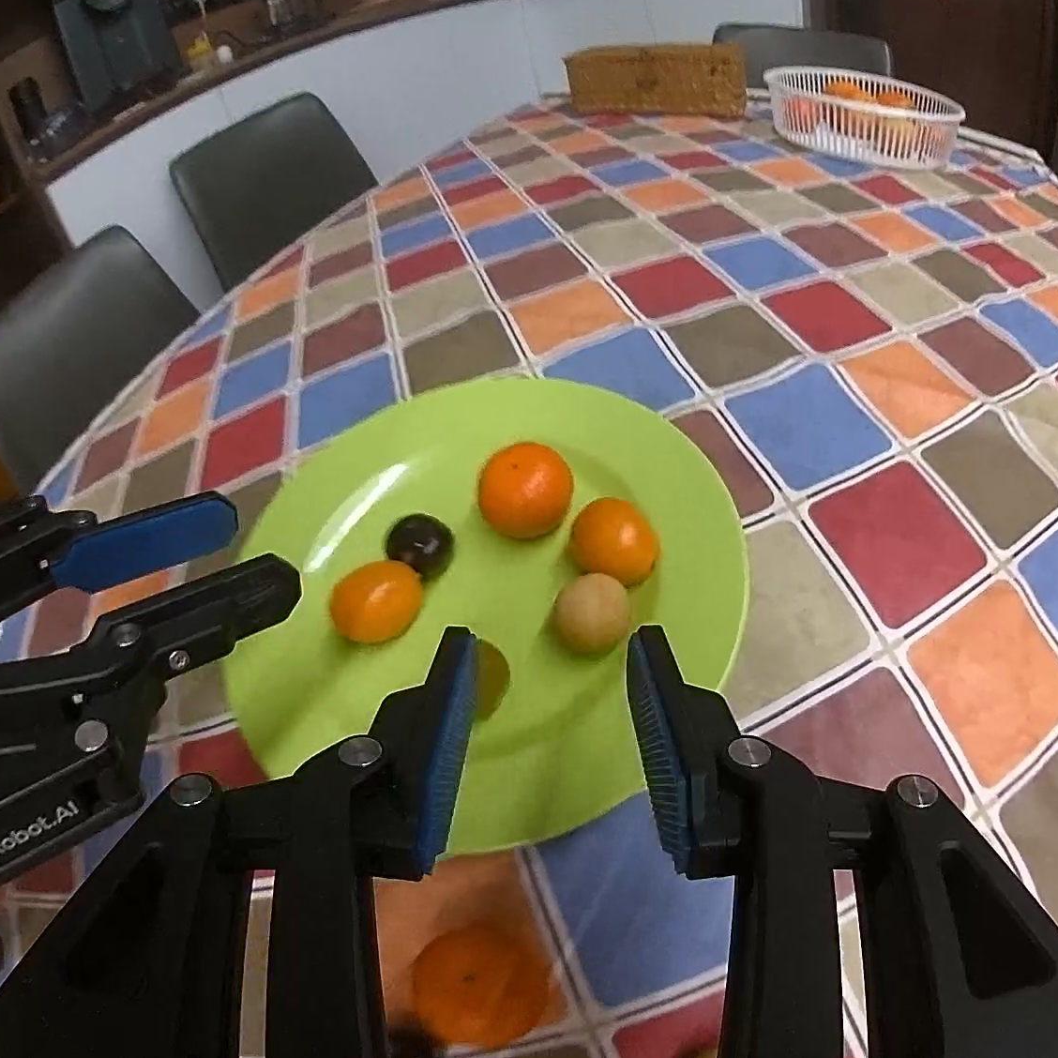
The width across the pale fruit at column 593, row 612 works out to 27 millimeters.
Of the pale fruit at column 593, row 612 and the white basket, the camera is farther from the white basket.
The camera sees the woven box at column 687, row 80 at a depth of 635 millimeters.
